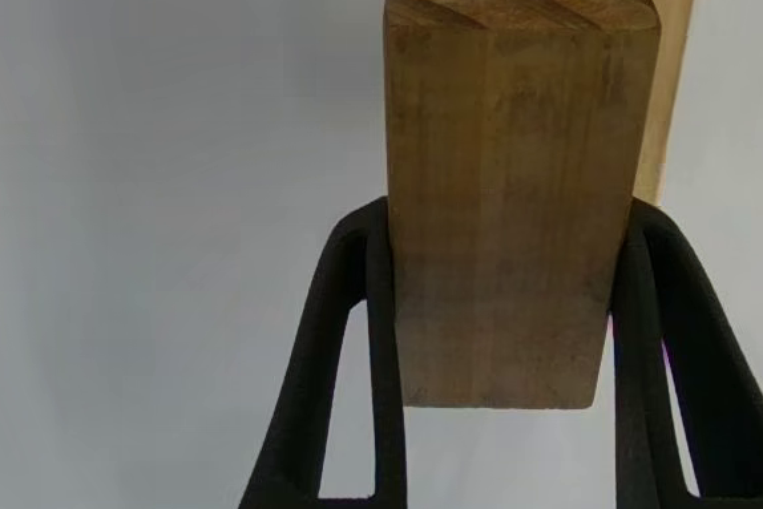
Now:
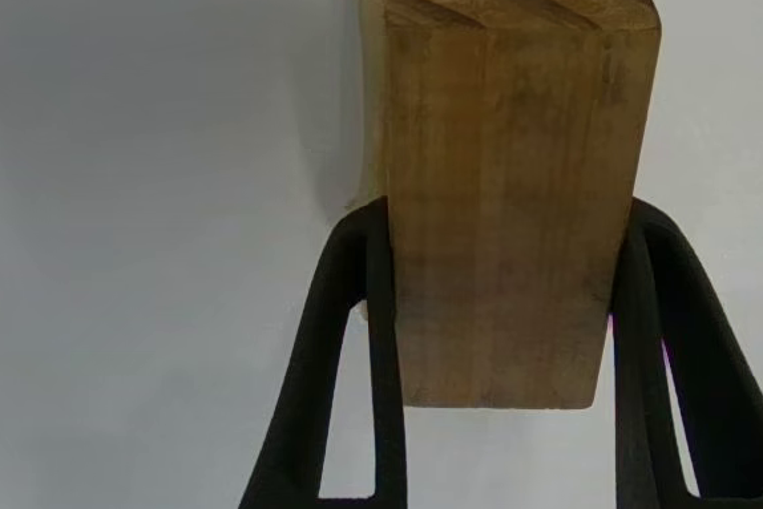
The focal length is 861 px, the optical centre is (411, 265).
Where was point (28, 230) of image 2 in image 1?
[189, 187]
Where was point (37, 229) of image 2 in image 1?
[197, 186]
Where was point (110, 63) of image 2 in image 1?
[269, 42]
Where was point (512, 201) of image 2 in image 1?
moved
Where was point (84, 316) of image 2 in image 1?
[230, 266]
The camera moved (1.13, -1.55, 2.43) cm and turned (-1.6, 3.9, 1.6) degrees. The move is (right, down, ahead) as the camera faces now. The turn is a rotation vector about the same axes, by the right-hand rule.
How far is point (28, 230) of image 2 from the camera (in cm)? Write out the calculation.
Match in image 1: (189, 187)
Lens distortion: small
With the camera's turn undone = (189, 187) rotated by (1.6, -3.9, -1.6) degrees = (122, 168)
Disparity in x = 122 - 28 = 94 px
Pixels from centre = 122 - 411 = -289 px
Depth = (focal length × move right - pixels from centre × move ahead) / disparity = (861 × 1.13 - (-289) × 2.43) / 94 = (972.93 - (-702.27)) / 94 = 1675.2 / 94 = 17.8 cm
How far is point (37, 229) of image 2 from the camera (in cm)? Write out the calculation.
Match in image 1: (197, 186)
Lens distortion: small
With the camera's turn undone = (197, 186) rotated by (1.6, -3.9, -1.6) degrees = (130, 167)
Disparity in x = 130 - 37 = 93 px
Pixels from centre = 130 - 411 = -281 px
Depth = (focal length × move right - pixels from centre × move ahead) / disparity = (861 × 1.13 - (-281) × 2.43) / 93 = (972.93 - (-682.83)) / 93 = 1655.76 / 93 = 17.8 cm
